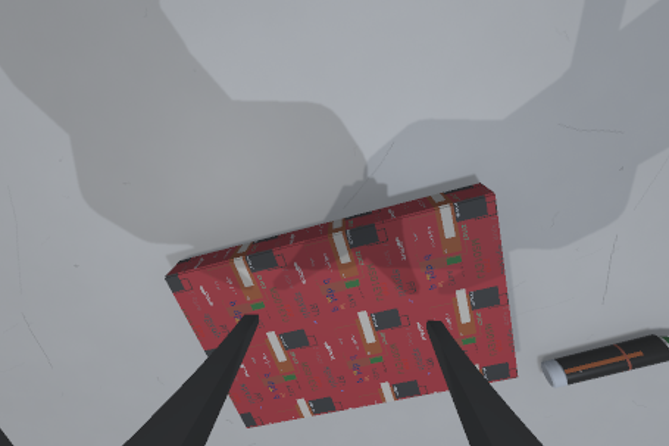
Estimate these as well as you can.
Could you tell me the side and height adjustment to line the gripper up with the point at (643, 6)? Right: 13.7 cm, up: 14.9 cm.
Could you tell me the side and height adjustment to line the gripper up with the marker? Right: 17.0 cm, down: 4.6 cm.
Could you tell me the side and height adjustment to line the gripper up with the point at (516, 243)? Right: 10.3 cm, up: 2.9 cm.
Could you tell me the side and height adjustment to line the gripper up with the point at (233, 233)? Left: 6.6 cm, up: 3.5 cm.
What's the distance between the gripper's fingertips and the book? 2.5 cm.
